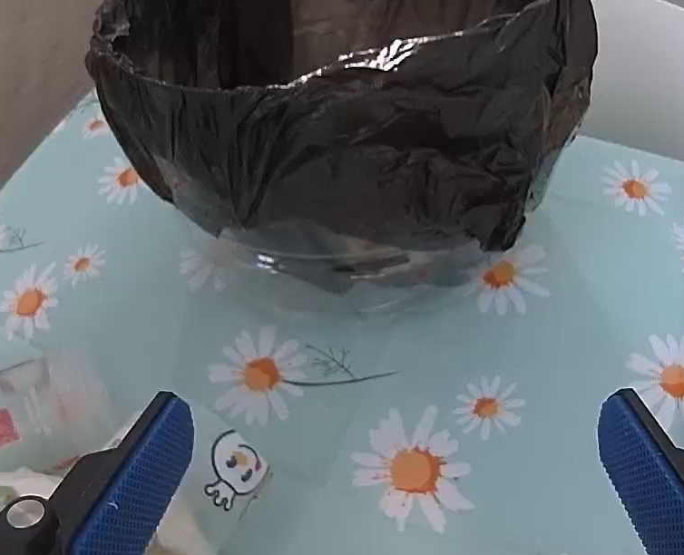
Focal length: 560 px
Given the point at x=324, y=123 and the point at x=58, y=538, the farther one from the lens is the point at x=324, y=123.
Relative to the camera, the point at x=150, y=312 sits at a depth of 14.3 in.
The distance from the camera to the point at x=24, y=74 is 25.7 in.
Of the point at x=354, y=151 and the point at x=620, y=356, the one nearer the lens is the point at x=354, y=151.
The direct distance between the point at x=492, y=275 and the point at x=150, y=312 works out to 8.9 in.
In camera coordinates, the point at x=492, y=275 has a depth of 13.5 in.
